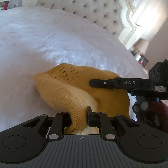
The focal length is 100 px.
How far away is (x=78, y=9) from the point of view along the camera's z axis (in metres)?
0.973

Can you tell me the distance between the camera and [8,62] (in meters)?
0.226

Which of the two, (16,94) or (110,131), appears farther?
(16,94)

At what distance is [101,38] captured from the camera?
867 millimetres

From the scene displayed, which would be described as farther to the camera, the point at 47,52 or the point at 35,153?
the point at 47,52

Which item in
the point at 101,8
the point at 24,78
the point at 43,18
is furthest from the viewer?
the point at 101,8

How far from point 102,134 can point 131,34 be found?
1.557 meters

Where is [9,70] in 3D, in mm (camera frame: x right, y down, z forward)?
(-215, -41, 212)

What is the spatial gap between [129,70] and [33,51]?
631 millimetres

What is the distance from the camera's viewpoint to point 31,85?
0.224 metres

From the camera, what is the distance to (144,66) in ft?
4.474

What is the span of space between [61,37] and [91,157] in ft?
2.011

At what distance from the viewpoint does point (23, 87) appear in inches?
8.20

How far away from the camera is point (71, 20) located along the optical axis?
2.753ft

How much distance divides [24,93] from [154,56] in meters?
1.908

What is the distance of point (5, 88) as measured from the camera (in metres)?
0.177

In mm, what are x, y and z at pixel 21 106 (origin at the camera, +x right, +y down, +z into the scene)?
(-140, 50, 175)

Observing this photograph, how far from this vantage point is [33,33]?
1.359ft

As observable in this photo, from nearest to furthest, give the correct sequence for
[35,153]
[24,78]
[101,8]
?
[35,153]
[24,78]
[101,8]

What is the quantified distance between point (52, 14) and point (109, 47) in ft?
2.300

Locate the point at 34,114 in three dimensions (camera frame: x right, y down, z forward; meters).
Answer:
(-0.109, 0.066, 0.182)

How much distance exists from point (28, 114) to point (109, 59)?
22.87 inches

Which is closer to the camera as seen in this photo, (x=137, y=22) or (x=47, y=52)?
(x=47, y=52)
